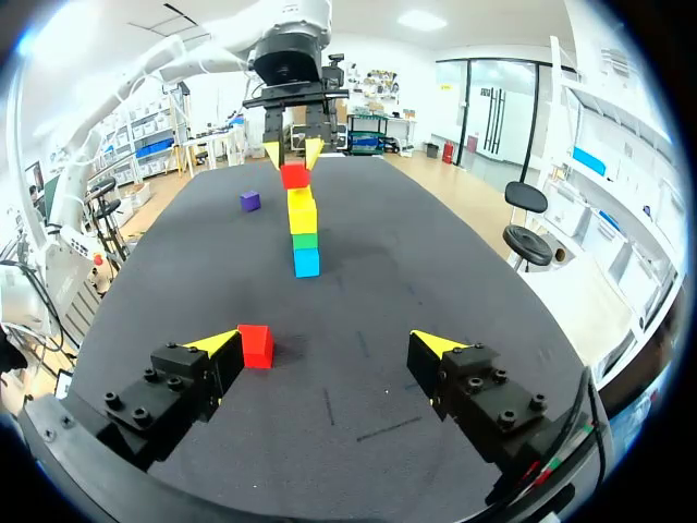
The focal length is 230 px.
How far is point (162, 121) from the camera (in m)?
2.836
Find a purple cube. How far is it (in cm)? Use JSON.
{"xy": [251, 201], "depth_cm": 42.6}
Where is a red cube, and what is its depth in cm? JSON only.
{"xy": [257, 342], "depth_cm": 18.0}
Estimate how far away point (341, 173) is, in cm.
62.2
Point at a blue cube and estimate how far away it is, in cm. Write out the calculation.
Position in the image: (306, 258)
Edges: (307, 248), (307, 277)
Size in the image = 277 - 248 = 29 px
Real size ≈ 3.7 cm
Depth = focal length * real size / size in the image = 230 * 3.7 / 29 = 29.3 cm
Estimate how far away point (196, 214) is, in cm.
43.2
